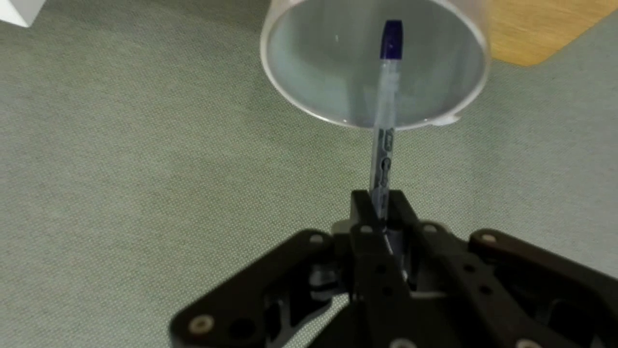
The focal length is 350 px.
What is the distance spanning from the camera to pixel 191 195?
0.305m

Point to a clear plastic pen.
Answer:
(386, 110)

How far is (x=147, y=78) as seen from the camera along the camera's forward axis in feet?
1.052

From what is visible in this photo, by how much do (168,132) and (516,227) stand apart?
1.164 ft

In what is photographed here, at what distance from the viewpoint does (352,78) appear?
0.182 m

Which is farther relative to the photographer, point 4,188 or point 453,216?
point 453,216

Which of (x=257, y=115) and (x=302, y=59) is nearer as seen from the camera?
(x=302, y=59)

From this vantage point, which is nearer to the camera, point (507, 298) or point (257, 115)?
point (507, 298)

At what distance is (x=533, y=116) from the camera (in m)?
0.401

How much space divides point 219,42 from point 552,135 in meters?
0.376

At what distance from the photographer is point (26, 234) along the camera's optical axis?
0.272 metres

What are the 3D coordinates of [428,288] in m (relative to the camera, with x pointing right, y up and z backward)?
(0.037, -0.036, -0.112)

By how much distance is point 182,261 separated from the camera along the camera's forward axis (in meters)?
0.291

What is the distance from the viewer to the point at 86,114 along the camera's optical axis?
0.302 m

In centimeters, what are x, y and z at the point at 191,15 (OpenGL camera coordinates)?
(-11.6, 15.5, -34.3)

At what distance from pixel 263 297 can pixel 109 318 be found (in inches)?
9.41

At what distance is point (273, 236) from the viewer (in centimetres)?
31.1

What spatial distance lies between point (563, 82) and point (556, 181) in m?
0.123
